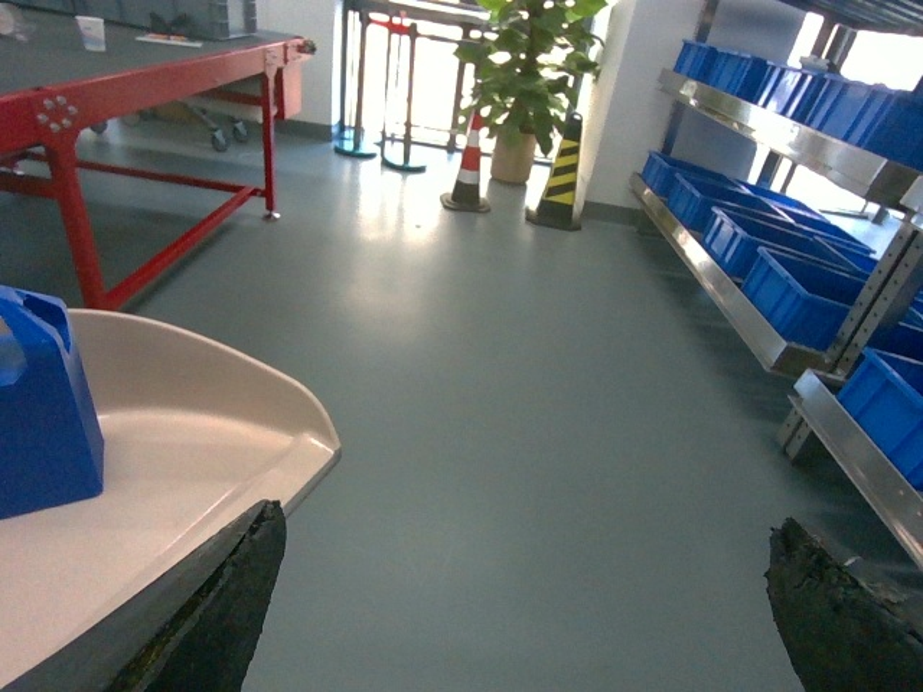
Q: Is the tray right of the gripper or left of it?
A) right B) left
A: B
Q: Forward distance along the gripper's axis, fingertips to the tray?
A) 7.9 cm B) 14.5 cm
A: B
